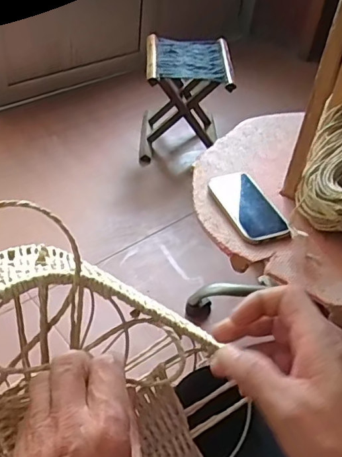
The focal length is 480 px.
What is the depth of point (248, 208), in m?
0.807
